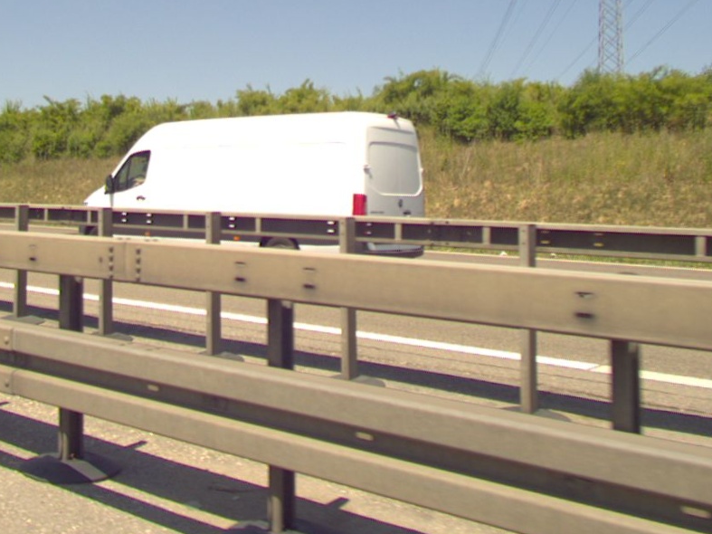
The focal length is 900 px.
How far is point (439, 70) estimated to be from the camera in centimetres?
4169

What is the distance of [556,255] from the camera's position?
5.76 m

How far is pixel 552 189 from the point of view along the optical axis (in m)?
12.2

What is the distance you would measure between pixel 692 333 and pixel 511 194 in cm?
964

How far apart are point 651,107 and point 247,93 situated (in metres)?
18.7

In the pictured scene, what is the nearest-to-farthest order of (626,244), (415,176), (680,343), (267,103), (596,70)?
(680,343) → (626,244) → (415,176) → (596,70) → (267,103)

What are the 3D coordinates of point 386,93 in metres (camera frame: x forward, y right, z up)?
(38.22, 1.25, 7.13)

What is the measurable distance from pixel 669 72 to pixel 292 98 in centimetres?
1586

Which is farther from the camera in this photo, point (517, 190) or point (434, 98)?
point (434, 98)

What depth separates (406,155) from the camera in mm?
12959

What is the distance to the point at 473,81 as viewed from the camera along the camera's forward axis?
126ft

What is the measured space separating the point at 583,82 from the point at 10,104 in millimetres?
35972

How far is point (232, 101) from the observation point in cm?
4275

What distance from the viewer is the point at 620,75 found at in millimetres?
34023

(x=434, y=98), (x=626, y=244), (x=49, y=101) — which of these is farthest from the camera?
(x=49, y=101)

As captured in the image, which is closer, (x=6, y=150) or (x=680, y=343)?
(x=680, y=343)

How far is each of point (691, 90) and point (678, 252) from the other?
27149 mm

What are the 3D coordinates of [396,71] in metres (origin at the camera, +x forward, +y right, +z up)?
(37.80, 1.67, 7.96)

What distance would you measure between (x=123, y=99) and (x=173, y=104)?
409cm

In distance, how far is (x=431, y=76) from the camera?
3801cm

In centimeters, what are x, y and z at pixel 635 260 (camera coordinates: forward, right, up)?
(559, 159, 6)

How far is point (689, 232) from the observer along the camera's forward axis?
17.8 feet

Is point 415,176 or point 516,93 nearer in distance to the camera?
point 415,176
